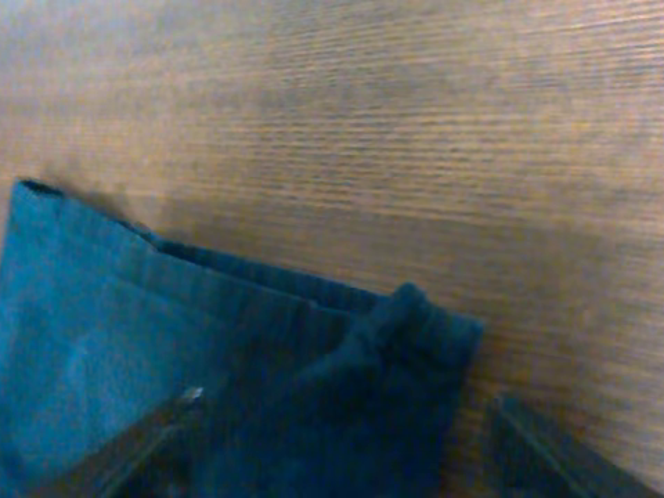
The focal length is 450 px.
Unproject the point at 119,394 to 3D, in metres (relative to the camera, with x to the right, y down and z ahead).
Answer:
(-0.080, 0.055, 0.172)

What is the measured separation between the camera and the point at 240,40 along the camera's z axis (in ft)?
0.579

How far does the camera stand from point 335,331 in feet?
0.411

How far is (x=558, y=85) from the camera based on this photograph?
0.110 meters

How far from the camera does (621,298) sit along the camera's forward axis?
0.096 m

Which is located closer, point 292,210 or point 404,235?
point 404,235

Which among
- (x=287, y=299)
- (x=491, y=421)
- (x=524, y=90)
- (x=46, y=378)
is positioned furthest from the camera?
(x=46, y=378)

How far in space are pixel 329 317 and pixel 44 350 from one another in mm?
156

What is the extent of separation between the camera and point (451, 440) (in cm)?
10.8

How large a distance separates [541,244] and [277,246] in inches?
3.19

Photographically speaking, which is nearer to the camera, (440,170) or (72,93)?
(440,170)

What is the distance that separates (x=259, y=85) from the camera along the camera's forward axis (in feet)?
0.547

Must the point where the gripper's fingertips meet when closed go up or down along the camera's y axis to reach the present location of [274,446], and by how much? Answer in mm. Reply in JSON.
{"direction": "down", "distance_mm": 22}

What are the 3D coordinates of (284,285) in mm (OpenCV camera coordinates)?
(-15, 11, 141)

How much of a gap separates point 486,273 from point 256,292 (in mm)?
70

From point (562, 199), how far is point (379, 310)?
0.053m

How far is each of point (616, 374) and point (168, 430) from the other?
0.298ft

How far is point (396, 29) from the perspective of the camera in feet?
0.454

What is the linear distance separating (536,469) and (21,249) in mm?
258

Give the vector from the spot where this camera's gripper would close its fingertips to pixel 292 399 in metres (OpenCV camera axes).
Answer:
(-0.014, 0.008, 0.032)

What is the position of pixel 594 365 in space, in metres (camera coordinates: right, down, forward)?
(0.058, 0.026, 0.097)

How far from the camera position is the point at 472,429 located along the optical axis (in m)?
0.107

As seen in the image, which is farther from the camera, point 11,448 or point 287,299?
point 11,448

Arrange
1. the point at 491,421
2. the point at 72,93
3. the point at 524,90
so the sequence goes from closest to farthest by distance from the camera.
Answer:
the point at 491,421
the point at 524,90
the point at 72,93

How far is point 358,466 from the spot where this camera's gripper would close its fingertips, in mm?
29

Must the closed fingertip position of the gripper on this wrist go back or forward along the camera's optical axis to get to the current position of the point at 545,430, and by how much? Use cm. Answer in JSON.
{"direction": "back", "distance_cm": 2.4}

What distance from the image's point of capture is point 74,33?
25.1cm
